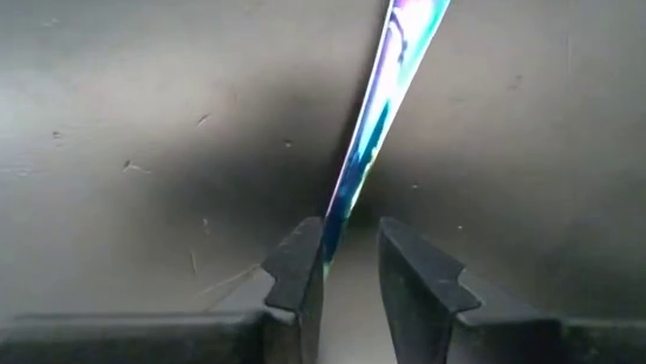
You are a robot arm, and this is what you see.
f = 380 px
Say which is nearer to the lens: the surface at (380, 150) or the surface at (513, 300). the surface at (513, 300)
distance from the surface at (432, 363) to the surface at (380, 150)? 2.3 in
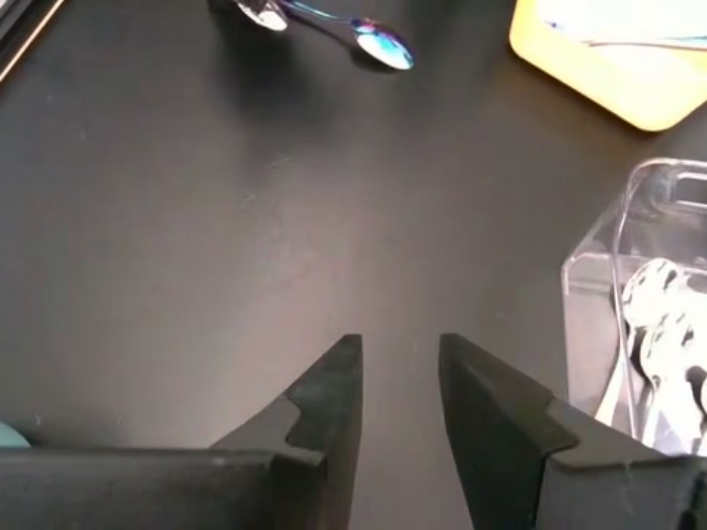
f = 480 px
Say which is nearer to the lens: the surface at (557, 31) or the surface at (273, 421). the surface at (273, 421)
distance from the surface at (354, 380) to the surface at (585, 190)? 15.5 in
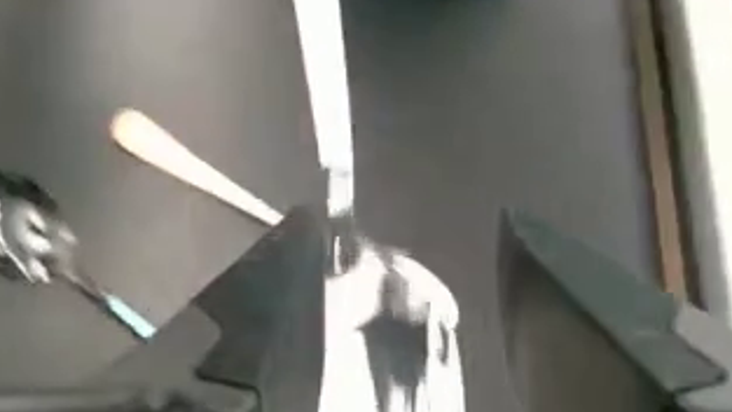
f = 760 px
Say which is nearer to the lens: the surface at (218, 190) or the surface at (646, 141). the surface at (218, 190)
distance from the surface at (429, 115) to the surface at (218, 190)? 5.0 in
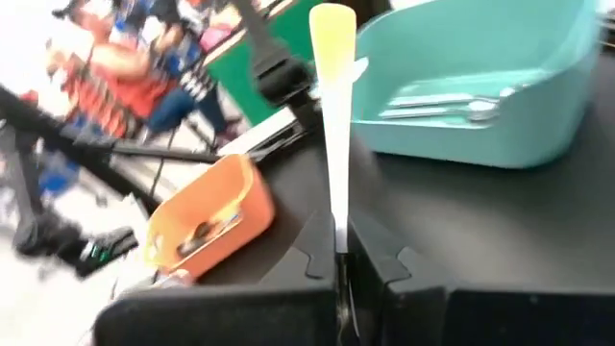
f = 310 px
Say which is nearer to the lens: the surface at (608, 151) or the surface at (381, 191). the surface at (608, 151)
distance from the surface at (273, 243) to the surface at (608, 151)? 14.9 in
